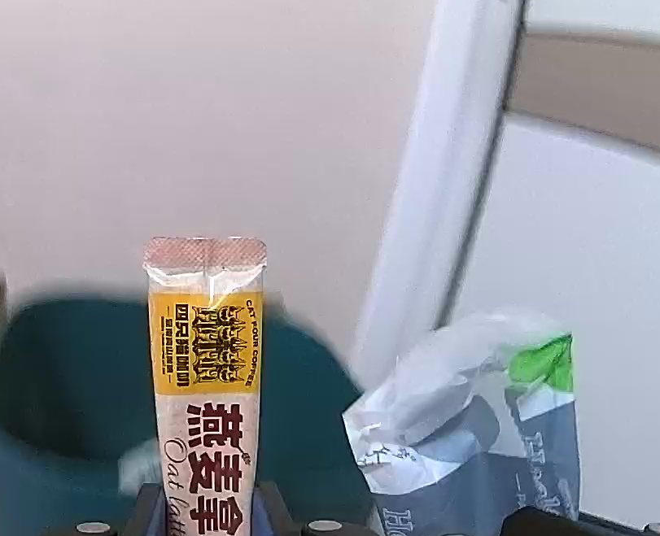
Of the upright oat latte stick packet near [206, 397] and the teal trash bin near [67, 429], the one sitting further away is the teal trash bin.
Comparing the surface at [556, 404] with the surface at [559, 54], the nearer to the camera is the surface at [556, 404].
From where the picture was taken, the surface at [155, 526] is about 10.1cm away.
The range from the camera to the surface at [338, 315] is 70.7cm.
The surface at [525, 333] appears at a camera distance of 16.4cm.
